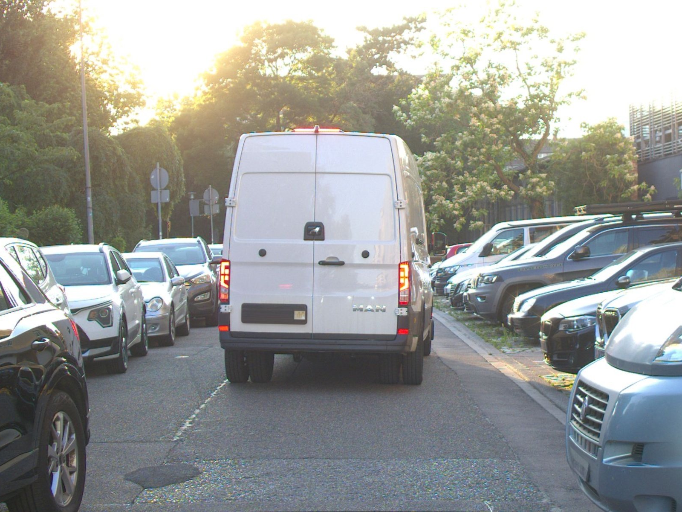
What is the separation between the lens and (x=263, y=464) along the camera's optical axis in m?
10.1

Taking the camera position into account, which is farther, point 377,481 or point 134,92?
point 134,92

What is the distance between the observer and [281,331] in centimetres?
1427

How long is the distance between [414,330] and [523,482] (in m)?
4.81

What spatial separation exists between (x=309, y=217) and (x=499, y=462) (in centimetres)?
471

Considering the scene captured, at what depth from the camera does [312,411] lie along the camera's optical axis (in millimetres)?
13015

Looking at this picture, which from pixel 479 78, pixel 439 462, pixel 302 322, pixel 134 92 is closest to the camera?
pixel 439 462

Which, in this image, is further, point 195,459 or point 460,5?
point 460,5

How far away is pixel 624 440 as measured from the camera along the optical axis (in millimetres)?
6547

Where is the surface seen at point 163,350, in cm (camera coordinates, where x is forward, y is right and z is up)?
(2092, -255, -134)

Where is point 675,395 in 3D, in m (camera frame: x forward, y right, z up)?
(6.37, 1.46, -0.61)

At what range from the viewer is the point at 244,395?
47.0 ft

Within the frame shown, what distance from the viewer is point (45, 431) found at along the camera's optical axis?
6976mm

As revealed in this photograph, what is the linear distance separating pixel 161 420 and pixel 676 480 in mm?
6988

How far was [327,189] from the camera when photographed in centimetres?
1423

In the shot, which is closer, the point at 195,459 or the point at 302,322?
the point at 195,459

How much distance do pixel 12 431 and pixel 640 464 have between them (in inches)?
112

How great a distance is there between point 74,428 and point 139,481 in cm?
190

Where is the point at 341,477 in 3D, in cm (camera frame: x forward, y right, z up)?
(949, 0, -143)

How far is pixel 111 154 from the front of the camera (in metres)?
48.5

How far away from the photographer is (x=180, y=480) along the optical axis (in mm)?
9563

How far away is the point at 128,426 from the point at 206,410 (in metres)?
1.18

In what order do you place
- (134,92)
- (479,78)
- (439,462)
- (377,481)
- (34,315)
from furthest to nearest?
(134,92) > (479,78) > (439,462) > (377,481) > (34,315)
